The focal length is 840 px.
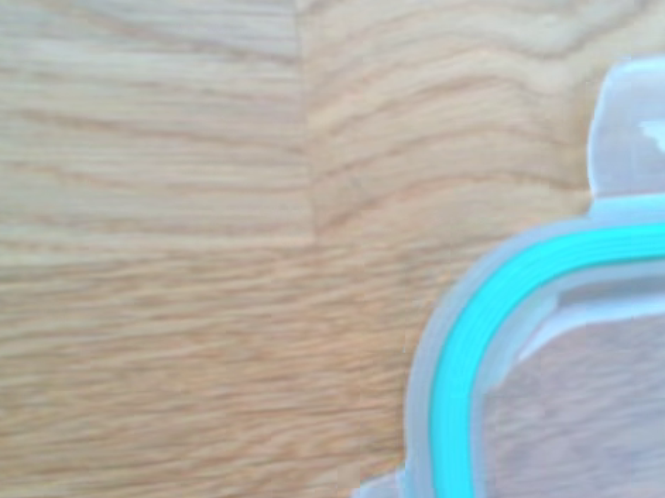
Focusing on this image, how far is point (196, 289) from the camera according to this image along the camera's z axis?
0.138 meters

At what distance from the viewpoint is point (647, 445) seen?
0.157 meters

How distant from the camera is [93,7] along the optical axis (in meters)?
0.137

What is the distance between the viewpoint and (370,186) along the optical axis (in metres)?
0.146

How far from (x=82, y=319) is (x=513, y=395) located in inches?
2.95

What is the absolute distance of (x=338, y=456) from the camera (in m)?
0.142

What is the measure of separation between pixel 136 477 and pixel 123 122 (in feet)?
0.184

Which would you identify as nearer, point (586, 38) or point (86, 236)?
point (86, 236)

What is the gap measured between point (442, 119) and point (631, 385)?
61 millimetres

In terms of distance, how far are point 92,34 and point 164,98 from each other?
0.014m

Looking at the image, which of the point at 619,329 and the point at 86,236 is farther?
the point at 619,329

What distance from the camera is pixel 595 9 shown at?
15.9 cm

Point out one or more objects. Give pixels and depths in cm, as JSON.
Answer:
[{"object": "lid", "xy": [614, 428], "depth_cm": 15.5}]

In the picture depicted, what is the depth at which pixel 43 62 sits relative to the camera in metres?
0.134

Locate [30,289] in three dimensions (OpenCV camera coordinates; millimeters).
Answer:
(-46, 6, 132)

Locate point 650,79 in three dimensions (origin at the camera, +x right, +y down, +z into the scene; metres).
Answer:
(0.060, -0.032, 0.161)

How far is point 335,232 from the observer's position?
144 mm
